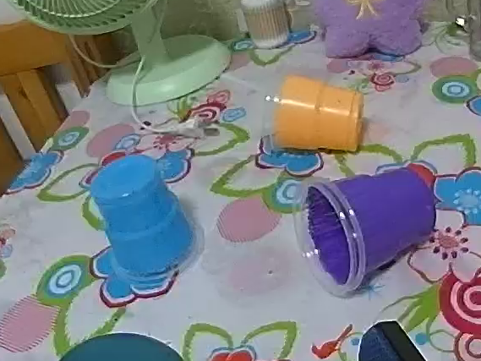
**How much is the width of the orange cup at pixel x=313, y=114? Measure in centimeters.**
7.8

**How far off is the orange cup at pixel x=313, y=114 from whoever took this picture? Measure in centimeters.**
42.6

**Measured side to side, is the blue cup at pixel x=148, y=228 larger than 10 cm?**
no

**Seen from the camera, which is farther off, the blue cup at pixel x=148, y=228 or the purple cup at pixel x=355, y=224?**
blue cup

